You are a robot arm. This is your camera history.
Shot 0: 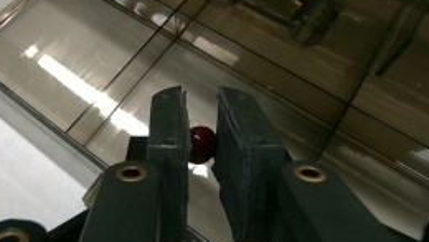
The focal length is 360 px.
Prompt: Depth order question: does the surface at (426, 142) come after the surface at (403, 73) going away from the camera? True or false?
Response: true

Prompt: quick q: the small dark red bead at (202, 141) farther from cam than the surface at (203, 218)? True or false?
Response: false

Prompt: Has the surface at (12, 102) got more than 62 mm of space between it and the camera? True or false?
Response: true

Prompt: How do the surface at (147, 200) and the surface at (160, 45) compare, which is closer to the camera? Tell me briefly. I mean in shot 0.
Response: The surface at (147, 200) is nearer.

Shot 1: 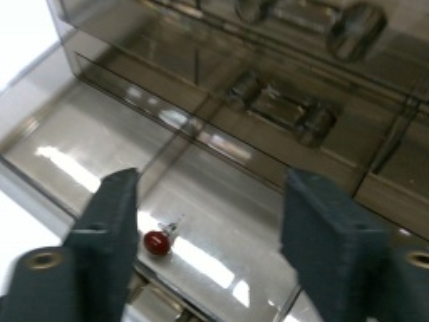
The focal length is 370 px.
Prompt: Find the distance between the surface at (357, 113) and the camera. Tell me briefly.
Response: The surface at (357, 113) sits about 111 mm away.

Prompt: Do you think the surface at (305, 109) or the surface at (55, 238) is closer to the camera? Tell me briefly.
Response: The closer one is the surface at (305, 109).

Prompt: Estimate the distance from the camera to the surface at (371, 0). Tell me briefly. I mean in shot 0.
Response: It's roughly 92 mm from the lens.

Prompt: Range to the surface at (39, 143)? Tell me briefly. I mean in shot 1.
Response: Depth: 172 mm.

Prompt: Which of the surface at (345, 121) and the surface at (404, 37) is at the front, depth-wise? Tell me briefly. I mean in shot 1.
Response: The surface at (404, 37) is nearer.

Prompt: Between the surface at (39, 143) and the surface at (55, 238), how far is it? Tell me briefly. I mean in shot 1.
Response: Roughly 53 mm.

